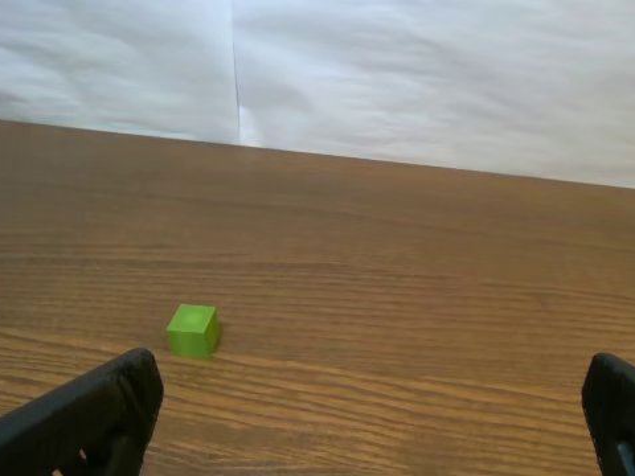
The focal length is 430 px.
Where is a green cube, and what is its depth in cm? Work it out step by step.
Pixel: (193, 325)
Opposite edges: (167, 328), (218, 334)
Size in pixels = √((218 − 167)² + (334 − 328)²) = 51 px
Physical size ≈ 3.5 cm
Distance = focal length × physical size / size in pixels = 430 × 3.5 / 51 = 29.5 cm
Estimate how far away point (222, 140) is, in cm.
63.8
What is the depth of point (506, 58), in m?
0.54
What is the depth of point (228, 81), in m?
0.59
